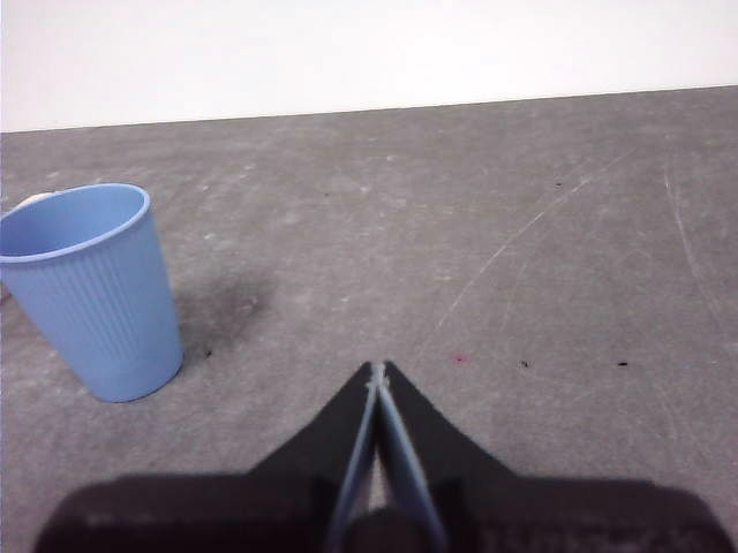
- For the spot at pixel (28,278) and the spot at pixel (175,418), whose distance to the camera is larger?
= spot at pixel (175,418)
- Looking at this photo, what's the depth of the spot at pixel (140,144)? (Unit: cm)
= 70.5
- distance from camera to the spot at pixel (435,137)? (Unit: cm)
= 61.6
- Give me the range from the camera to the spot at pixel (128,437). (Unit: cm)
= 27.7
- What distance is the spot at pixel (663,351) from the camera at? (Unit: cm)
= 29.0
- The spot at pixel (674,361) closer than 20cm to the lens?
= no
